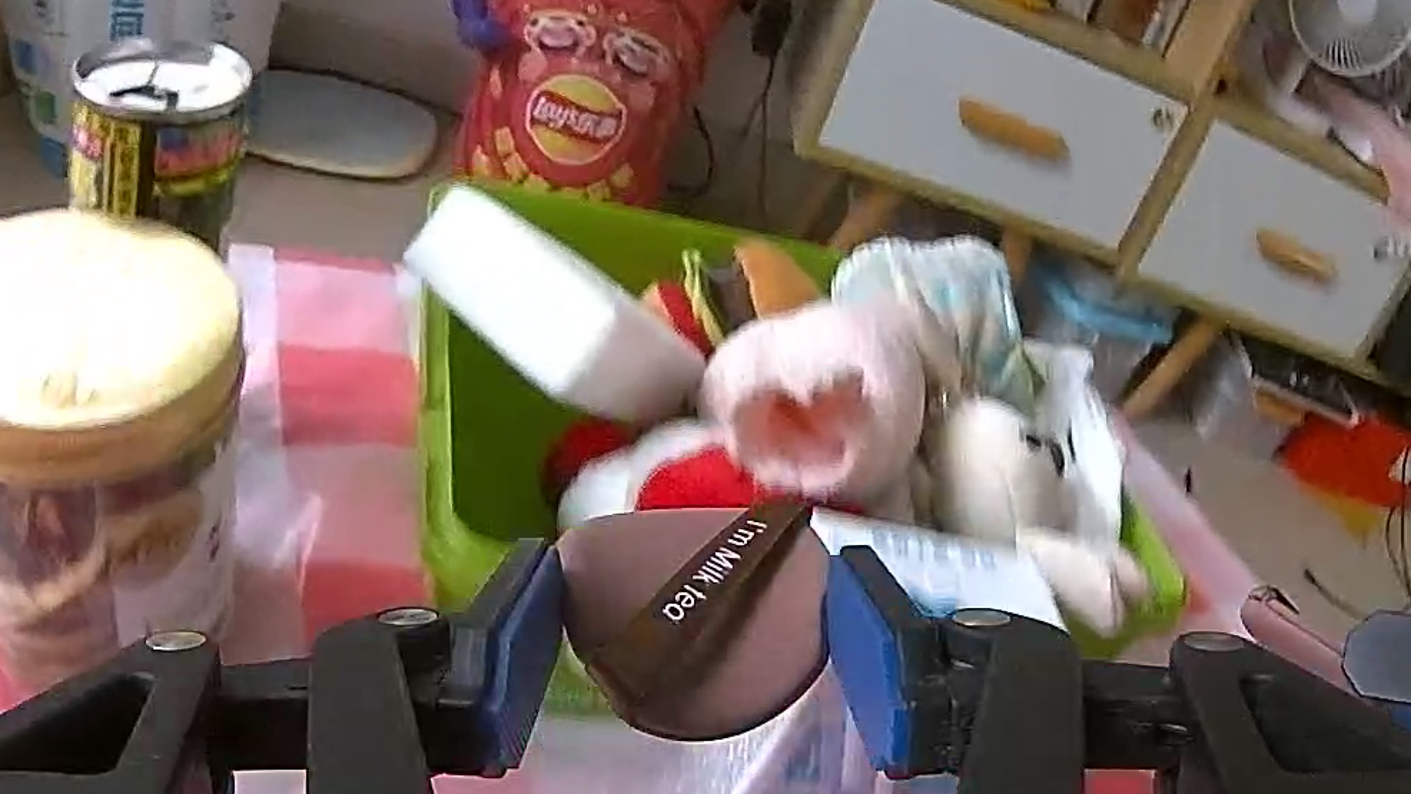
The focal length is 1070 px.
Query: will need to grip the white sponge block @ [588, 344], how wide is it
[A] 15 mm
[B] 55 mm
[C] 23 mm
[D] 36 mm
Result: D
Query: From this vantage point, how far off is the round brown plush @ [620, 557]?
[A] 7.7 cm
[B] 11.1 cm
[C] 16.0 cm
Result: C
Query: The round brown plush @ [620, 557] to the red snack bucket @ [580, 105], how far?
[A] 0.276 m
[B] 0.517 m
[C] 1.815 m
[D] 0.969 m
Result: D
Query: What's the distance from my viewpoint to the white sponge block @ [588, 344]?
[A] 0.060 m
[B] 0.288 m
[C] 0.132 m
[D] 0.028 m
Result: B
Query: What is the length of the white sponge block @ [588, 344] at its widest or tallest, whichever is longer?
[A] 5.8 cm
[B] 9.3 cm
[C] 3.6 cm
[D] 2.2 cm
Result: B
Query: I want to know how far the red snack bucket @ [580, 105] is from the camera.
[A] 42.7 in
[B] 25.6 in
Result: A
